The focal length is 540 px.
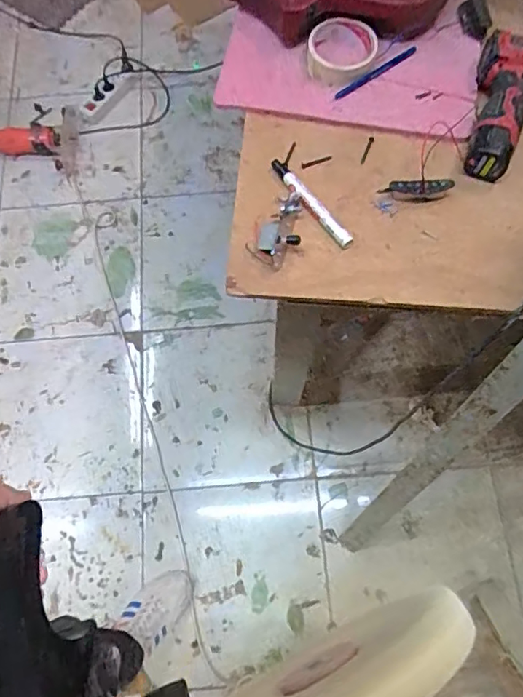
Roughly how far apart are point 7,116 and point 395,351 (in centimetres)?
126.1

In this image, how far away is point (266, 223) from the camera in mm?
635

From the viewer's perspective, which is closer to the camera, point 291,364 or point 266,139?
point 266,139

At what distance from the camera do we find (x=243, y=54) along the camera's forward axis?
0.71 m

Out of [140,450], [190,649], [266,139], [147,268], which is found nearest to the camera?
[266,139]

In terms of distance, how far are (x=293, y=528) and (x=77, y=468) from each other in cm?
51.5

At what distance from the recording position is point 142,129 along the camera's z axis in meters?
1.54

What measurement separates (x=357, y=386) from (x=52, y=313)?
0.79 metres

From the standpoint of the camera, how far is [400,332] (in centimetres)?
133.9

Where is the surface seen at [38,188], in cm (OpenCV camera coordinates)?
(-62.3, -44.8, 149.8)

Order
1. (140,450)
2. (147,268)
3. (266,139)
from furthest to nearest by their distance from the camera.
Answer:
(147,268), (140,450), (266,139)

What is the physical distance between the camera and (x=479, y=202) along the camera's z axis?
2.096ft

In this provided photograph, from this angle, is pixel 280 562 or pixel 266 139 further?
pixel 280 562

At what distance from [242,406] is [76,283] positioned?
0.54 m

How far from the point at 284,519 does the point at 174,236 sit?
781 millimetres

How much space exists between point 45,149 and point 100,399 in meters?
0.72

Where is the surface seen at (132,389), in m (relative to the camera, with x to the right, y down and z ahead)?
(-0.315, 0.100, 1.307)

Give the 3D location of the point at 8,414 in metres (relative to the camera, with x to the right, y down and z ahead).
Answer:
(-0.613, 0.160, 1.299)

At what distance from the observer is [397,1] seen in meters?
0.69

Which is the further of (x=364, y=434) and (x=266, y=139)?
(x=364, y=434)

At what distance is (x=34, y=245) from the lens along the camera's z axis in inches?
56.69

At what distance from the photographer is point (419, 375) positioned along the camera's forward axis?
1.30 metres

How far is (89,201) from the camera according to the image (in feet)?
4.83
